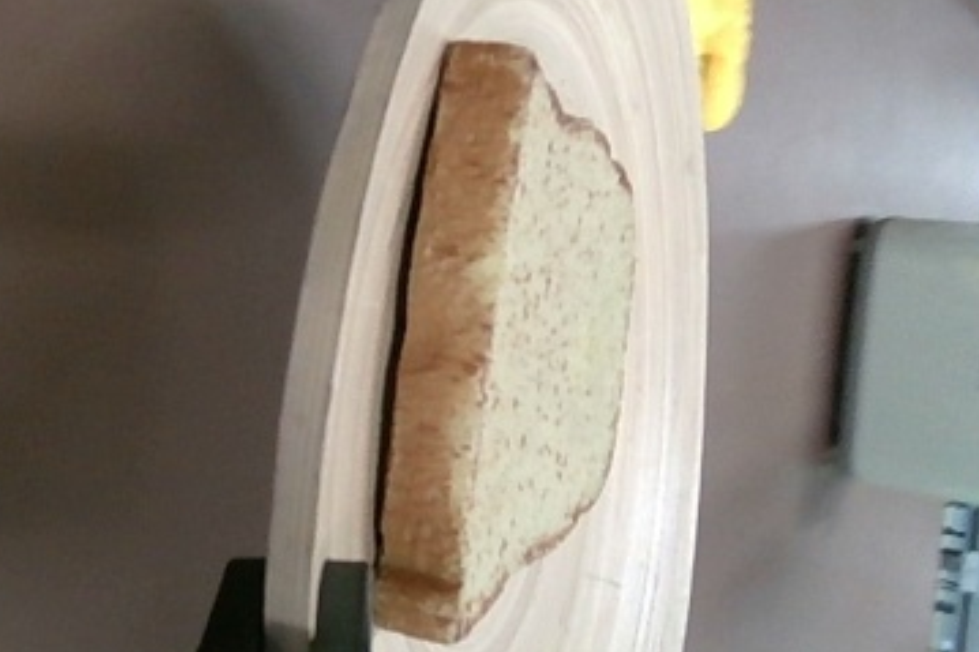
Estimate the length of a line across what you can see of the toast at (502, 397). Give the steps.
Actual span ≈ 11.0 cm
Opposite edges: (471, 630), (546, 81)
Span in pixels = √((546 - 471)² + (630 - 81)²) = 554 px
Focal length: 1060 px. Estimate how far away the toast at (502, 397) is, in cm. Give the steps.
Distance = focal length × actual span / span in pixels = 1060 × 11.0 / 554 = 21.0 cm
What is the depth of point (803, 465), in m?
0.921
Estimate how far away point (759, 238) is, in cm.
77.3
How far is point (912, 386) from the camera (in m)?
0.937
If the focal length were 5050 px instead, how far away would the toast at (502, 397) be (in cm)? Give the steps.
Distance = focal length × actual span / span in pixels = 5050 × 11.0 / 554 = 100.3 cm
